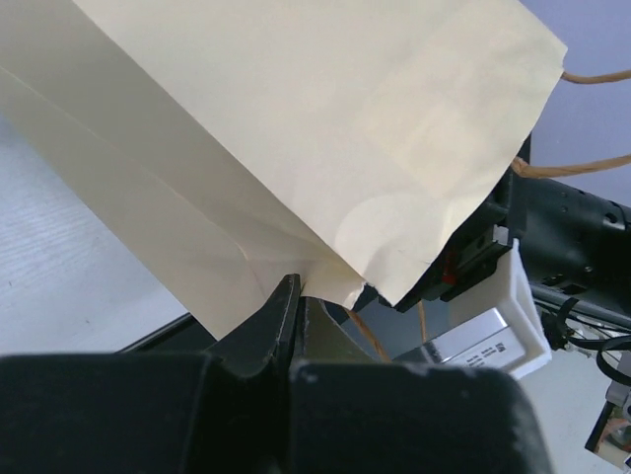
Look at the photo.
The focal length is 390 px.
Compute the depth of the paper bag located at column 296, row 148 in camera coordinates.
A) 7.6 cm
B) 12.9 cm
B

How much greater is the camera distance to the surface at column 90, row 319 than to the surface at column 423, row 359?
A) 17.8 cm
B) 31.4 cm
A

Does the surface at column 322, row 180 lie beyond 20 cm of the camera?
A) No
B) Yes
A

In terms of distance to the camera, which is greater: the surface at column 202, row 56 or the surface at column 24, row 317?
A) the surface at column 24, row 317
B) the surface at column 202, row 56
A

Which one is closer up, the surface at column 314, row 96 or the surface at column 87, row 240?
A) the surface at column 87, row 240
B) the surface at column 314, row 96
B

